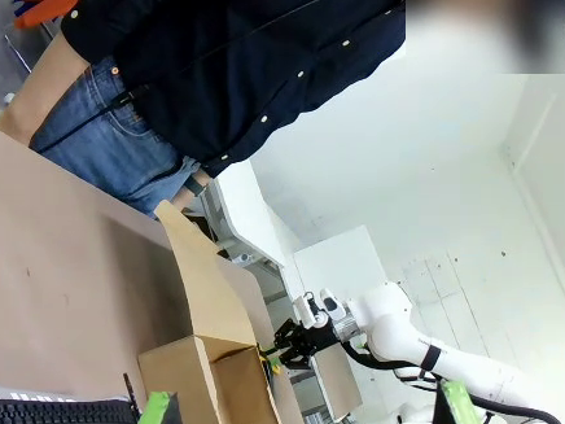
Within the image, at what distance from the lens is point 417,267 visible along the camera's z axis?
334.5 centimetres

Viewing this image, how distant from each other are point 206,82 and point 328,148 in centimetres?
221.6

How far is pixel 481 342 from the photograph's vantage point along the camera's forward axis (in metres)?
3.08

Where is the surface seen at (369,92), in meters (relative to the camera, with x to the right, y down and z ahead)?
(0.478, -0.658, 2.497)

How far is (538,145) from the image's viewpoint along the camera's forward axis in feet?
9.45

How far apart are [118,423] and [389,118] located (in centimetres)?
263.9

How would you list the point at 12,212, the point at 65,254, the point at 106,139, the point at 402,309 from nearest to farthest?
the point at 12,212
the point at 65,254
the point at 106,139
the point at 402,309

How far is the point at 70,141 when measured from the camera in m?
0.68

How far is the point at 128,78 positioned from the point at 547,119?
109.98 inches

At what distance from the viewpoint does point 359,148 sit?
2926mm

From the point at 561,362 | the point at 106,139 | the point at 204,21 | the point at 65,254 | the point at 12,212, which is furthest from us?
the point at 561,362

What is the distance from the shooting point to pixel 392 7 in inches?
25.56

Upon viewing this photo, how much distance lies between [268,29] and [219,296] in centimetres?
39.2

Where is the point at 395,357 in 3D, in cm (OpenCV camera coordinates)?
(23.4, 29.5, 91.3)

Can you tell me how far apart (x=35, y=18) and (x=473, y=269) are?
3133mm

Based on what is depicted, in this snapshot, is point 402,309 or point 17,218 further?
point 402,309

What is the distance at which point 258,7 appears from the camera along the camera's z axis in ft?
1.93

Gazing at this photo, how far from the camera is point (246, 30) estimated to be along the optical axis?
2.002 ft

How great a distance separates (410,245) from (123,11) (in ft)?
10.20

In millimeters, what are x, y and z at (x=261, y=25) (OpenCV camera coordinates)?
(-28, -256, 609)

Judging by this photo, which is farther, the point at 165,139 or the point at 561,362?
the point at 561,362

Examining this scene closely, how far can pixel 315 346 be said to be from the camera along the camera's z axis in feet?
3.27
